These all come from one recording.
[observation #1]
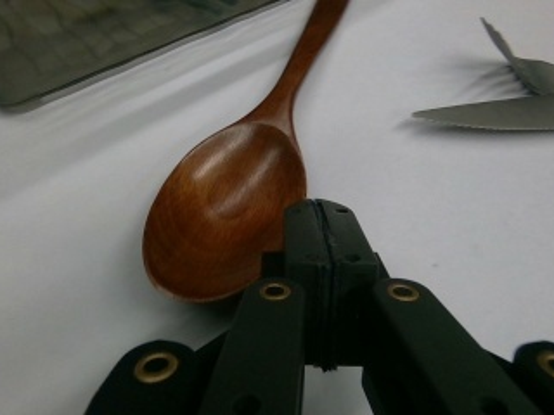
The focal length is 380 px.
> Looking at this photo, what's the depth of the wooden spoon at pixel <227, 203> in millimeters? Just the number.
102
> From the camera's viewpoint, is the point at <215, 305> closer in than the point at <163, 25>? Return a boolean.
True
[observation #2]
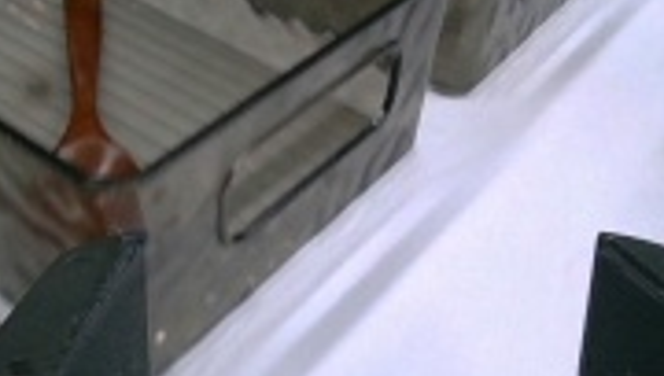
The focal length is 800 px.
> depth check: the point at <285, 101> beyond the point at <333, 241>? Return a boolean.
False
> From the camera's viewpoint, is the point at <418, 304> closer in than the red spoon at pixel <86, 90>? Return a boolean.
True
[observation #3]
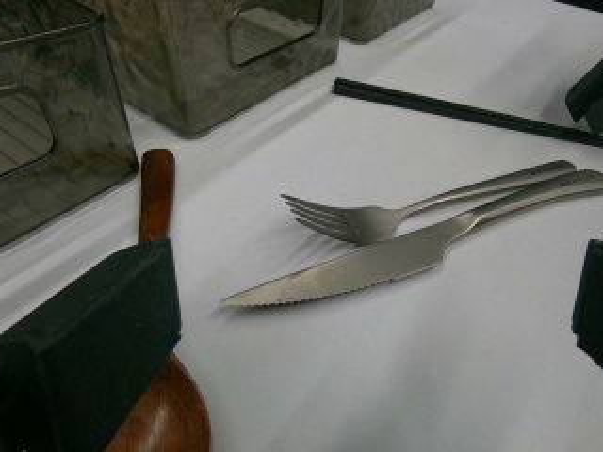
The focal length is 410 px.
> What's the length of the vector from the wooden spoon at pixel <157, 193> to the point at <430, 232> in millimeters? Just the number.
134
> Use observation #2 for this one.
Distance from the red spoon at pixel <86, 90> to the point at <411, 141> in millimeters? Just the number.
123
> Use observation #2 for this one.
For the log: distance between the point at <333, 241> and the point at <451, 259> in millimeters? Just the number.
39
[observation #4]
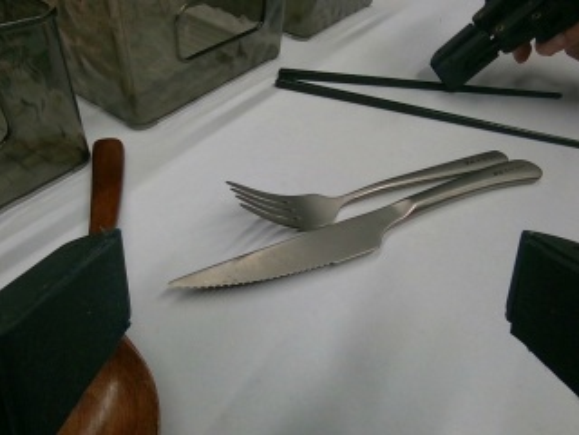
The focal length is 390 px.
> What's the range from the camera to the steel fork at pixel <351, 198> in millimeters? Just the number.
215
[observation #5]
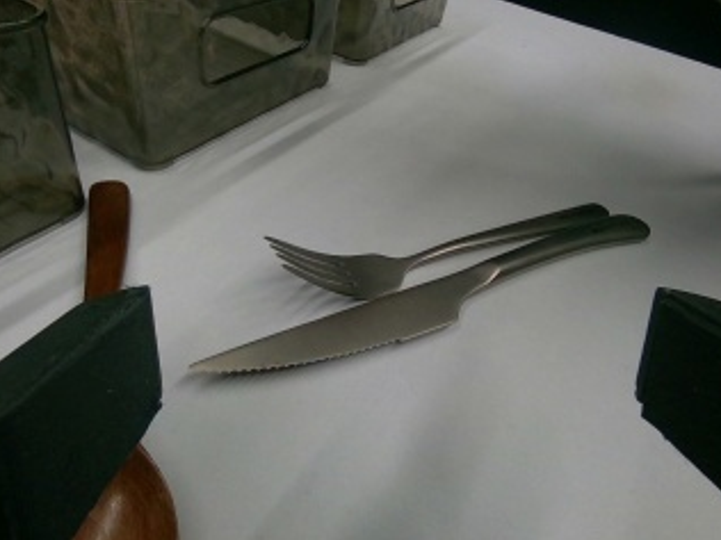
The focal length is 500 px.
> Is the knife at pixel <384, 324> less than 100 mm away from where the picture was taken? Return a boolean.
False
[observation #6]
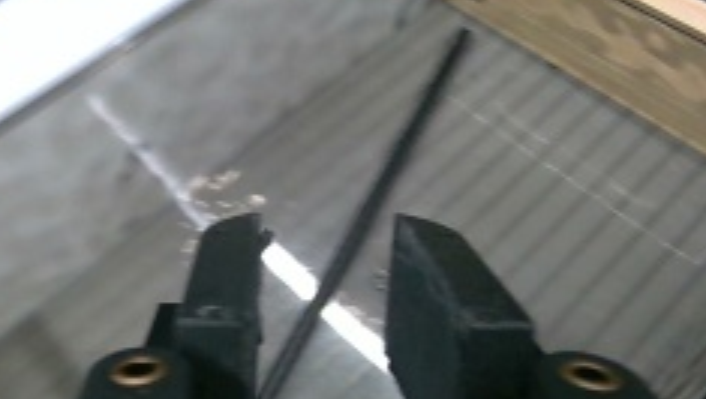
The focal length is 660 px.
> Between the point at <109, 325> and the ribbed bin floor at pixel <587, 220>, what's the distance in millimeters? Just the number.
160
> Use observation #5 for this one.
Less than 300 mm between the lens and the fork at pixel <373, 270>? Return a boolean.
True
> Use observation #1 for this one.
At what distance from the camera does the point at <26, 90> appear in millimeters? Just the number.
136
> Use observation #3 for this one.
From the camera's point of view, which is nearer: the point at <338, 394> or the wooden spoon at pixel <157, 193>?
point at <338, 394>
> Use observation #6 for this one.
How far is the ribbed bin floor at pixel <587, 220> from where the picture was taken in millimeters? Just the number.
227
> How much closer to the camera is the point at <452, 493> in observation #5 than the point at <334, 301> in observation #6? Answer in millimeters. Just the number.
62
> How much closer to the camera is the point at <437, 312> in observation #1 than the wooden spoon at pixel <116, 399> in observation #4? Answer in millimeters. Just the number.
58
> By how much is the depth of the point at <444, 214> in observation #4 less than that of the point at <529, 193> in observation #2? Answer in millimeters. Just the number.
76
